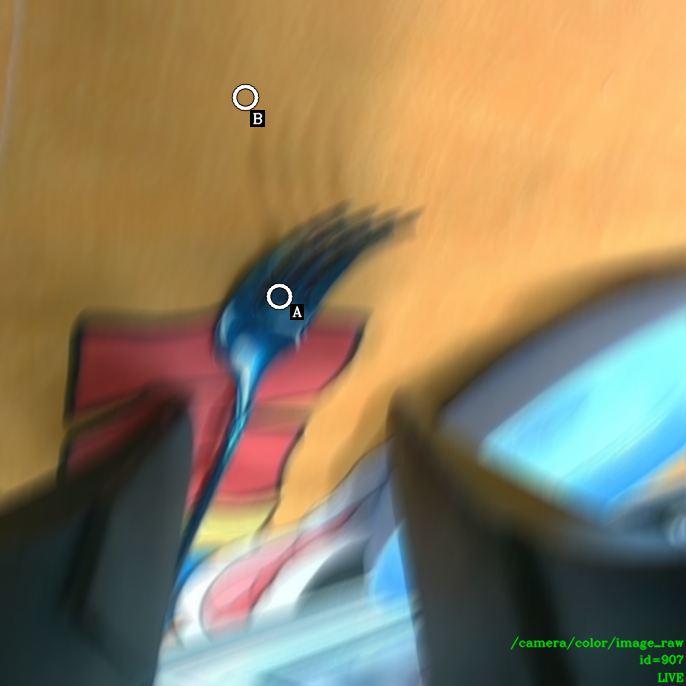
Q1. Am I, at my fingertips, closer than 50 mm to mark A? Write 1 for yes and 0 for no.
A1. 1

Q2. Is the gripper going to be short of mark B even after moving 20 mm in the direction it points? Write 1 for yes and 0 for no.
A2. 0

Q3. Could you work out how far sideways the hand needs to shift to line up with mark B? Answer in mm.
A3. left: 7 mm

